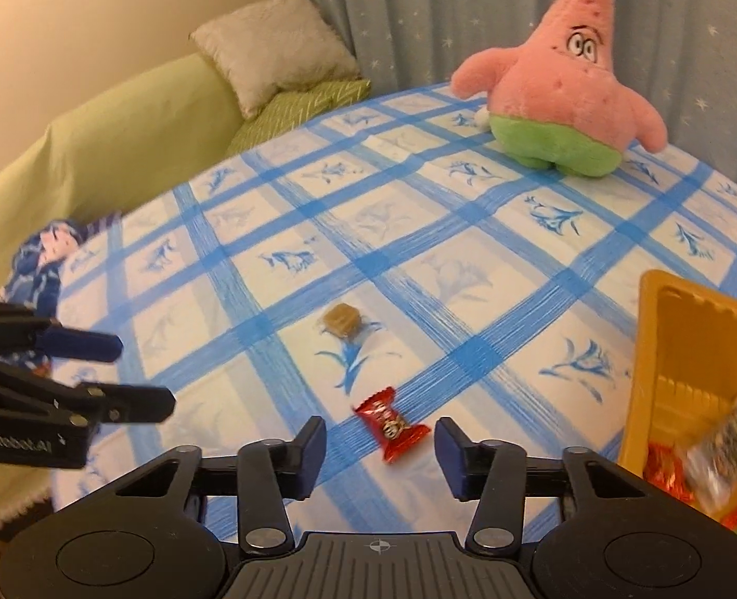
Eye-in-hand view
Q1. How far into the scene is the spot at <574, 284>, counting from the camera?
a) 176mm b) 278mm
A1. b)

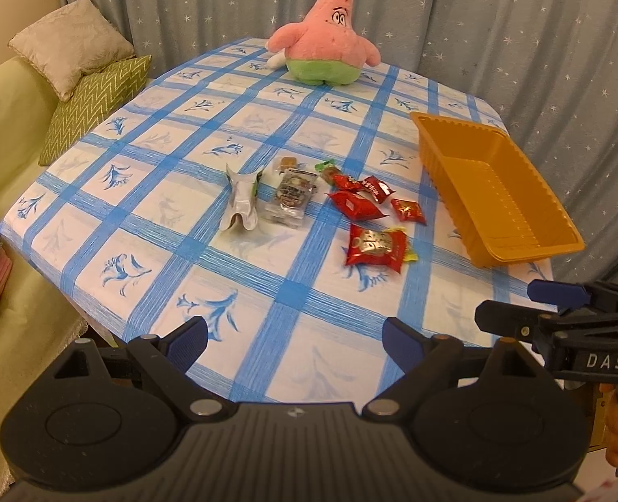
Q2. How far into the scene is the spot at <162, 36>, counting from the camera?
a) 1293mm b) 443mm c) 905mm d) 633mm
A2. c)

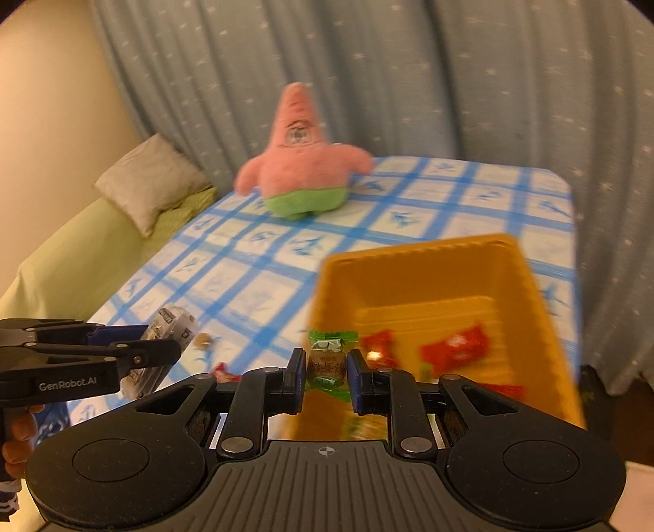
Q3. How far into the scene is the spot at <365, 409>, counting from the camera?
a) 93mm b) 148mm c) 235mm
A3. a)

